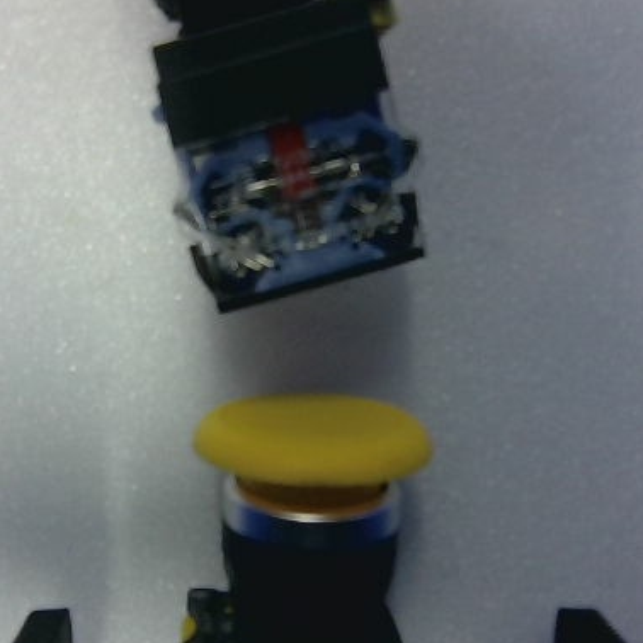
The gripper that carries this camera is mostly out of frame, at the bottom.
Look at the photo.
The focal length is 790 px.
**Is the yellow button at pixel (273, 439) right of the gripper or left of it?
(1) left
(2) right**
1

